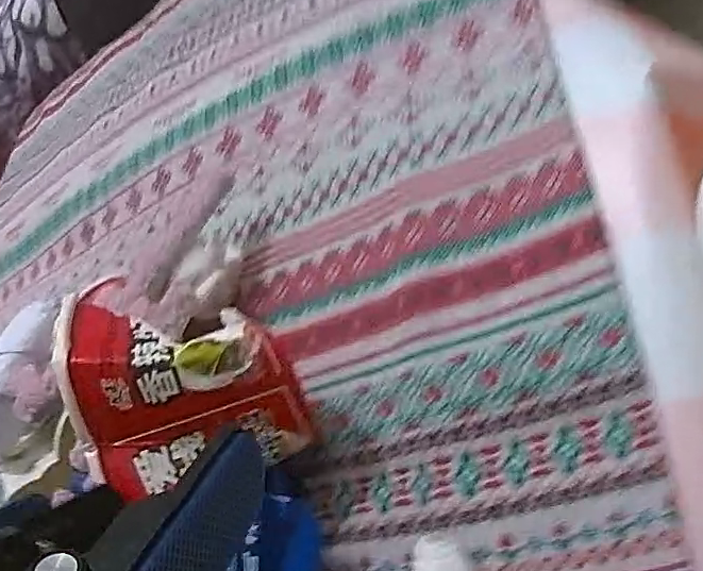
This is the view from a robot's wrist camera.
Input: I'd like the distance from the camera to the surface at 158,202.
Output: 389 millimeters
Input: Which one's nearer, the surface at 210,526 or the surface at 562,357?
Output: the surface at 210,526
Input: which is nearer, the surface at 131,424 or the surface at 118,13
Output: the surface at 131,424
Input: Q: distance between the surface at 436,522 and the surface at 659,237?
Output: 127 millimeters
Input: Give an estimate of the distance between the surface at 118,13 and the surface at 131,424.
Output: 452 millimeters
